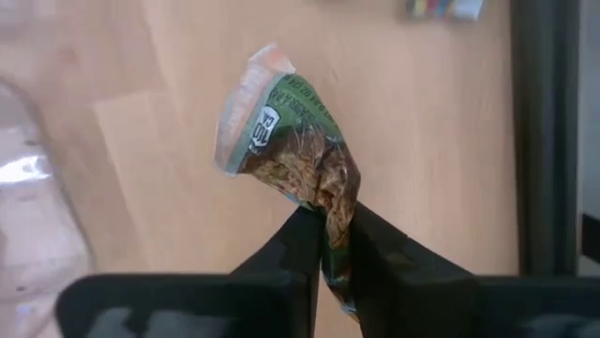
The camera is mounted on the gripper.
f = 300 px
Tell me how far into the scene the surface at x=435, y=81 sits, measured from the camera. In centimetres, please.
17.5

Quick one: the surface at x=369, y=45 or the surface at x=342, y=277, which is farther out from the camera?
surface at x=369, y=45

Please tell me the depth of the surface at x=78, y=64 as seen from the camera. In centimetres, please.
17.5

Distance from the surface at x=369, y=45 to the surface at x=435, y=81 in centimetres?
4.4

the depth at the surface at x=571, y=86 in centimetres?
16.2

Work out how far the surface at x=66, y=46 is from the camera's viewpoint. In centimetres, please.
17.3

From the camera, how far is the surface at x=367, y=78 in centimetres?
17.6

